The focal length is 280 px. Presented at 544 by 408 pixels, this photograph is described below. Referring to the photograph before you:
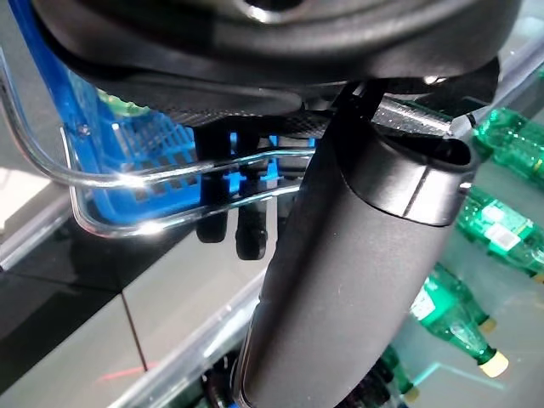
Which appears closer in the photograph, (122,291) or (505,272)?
(505,272)

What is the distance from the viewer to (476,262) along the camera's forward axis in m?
0.55

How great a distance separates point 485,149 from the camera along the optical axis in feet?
1.51

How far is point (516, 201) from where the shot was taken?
1.857ft

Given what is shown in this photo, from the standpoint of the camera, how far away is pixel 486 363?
0.33 m

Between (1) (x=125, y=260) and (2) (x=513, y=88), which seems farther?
(1) (x=125, y=260)

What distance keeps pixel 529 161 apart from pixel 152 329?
85.6 cm

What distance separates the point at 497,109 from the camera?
0.42 m

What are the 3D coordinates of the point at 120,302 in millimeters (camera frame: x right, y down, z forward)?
(-457, 287, 774)

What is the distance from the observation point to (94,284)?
2.367ft

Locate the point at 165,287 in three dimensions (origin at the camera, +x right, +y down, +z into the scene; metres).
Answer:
(-0.317, 0.238, 0.747)

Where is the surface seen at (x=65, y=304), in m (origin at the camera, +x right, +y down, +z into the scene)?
(-0.564, 0.270, 0.708)

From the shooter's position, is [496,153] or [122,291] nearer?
[496,153]

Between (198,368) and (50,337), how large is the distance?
2.062 ft

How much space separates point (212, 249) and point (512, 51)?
0.74 meters

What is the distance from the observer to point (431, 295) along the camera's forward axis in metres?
0.37

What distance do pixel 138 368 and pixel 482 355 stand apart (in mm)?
713

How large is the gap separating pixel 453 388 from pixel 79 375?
880 mm

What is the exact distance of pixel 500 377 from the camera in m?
0.47

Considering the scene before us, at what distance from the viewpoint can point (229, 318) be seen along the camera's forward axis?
0.41m

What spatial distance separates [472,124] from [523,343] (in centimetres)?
40.2
